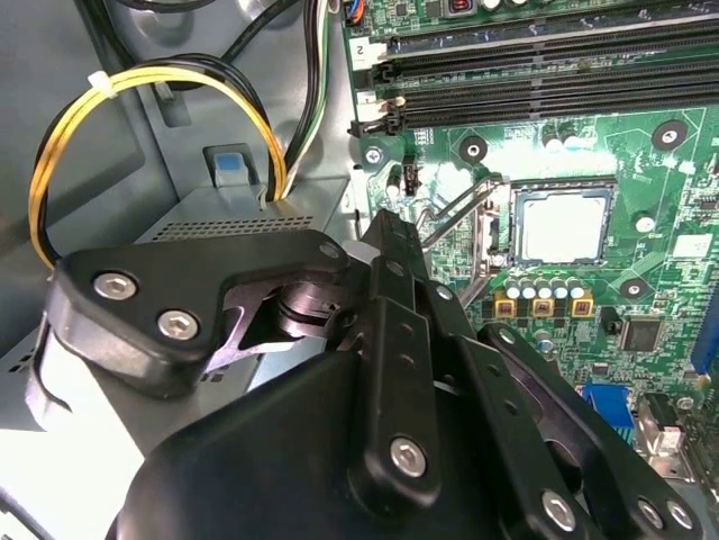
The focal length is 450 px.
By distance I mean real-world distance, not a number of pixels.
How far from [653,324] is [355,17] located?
0.202 metres

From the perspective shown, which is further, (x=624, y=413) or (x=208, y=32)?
(x=624, y=413)

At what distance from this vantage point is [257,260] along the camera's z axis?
0.097 metres

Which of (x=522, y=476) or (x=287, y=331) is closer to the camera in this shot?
(x=522, y=476)

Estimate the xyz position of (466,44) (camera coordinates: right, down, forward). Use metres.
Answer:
(0.035, -0.073, 0.144)

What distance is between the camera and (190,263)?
8.7 centimetres

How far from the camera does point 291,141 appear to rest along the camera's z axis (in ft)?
0.641

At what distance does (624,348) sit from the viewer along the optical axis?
0.766ft

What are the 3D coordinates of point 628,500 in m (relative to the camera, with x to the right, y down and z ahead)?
(0.048, 0.041, 0.077)

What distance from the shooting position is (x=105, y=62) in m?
0.198

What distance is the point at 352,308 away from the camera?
0.110m

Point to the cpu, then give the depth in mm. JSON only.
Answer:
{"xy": [564, 225], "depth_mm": 198}

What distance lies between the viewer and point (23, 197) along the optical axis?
0.158 m

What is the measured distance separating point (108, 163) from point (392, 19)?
13.9 centimetres

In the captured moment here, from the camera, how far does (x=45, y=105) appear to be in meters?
0.168

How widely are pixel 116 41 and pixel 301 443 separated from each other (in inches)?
8.36

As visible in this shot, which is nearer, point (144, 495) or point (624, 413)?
point (144, 495)

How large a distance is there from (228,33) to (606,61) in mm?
155
